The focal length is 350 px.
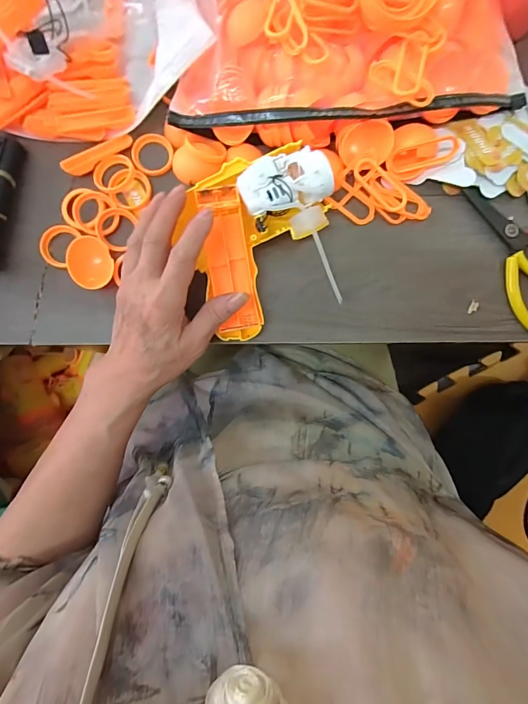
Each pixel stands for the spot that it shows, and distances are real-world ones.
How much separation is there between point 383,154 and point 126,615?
0.36 meters

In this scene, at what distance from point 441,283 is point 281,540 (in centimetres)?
25.1

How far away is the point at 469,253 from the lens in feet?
1.01

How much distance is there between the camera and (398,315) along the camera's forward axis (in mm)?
306

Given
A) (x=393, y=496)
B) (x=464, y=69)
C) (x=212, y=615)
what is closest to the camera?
(x=212, y=615)

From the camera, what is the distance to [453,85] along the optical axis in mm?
288

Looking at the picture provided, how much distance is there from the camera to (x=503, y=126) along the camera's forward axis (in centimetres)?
30.6

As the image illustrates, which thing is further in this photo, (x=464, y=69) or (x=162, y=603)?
(x=464, y=69)

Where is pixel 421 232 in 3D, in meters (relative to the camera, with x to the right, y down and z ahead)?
(0.140, -0.106, 0.308)

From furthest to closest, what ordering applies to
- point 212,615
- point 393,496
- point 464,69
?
point 464,69
point 393,496
point 212,615

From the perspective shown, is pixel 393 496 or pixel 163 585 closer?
pixel 163 585

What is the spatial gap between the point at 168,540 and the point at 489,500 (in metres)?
0.47

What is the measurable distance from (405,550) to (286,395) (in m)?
0.19

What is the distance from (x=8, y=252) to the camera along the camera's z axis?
0.29 metres

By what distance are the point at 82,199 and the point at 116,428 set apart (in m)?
0.19

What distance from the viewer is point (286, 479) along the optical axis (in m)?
0.25

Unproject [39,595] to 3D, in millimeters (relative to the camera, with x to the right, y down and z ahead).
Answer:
(-140, 152, 217)

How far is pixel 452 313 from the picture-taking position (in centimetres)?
30.7

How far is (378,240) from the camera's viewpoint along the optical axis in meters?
0.31

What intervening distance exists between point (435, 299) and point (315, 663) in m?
0.27

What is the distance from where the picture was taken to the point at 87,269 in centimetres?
28.5

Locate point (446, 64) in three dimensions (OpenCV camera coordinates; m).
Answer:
(0.148, -0.232, 0.281)
